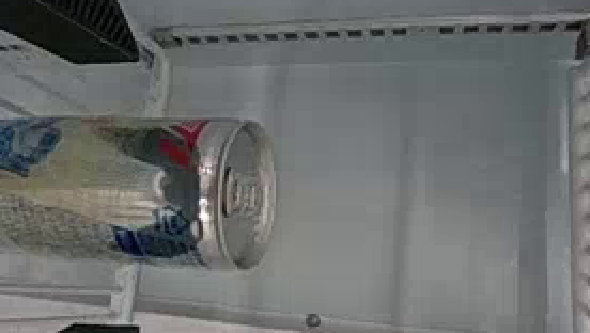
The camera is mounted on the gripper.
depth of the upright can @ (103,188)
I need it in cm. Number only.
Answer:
14.8
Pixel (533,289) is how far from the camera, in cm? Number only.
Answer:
27.0
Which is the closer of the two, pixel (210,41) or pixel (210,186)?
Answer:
pixel (210,186)
